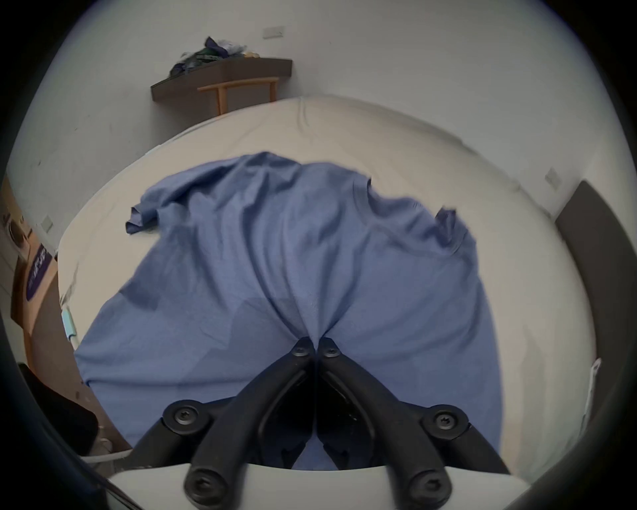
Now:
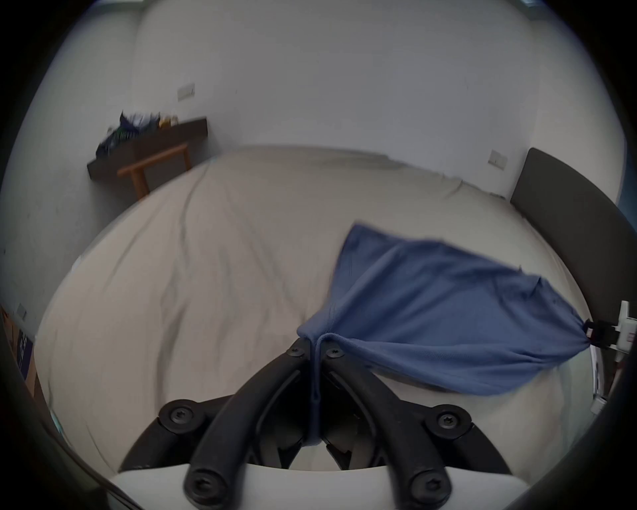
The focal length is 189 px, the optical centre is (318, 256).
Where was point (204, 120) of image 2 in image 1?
[290, 61]
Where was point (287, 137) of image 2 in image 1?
[374, 97]
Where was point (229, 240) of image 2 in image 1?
[372, 153]
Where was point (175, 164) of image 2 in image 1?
[255, 94]
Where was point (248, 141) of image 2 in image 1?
[333, 90]
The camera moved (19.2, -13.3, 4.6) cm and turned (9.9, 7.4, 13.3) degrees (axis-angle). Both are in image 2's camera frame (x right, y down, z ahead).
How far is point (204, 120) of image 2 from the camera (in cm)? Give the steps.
Match in image 1: (290, 61)
Lens distortion: too large to triangulate
Depth by eye ≈ 92.4 cm
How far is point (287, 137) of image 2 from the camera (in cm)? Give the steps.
Match in image 1: (374, 97)
Lens distortion: too large to triangulate
Depth by eye ≈ 101.1 cm
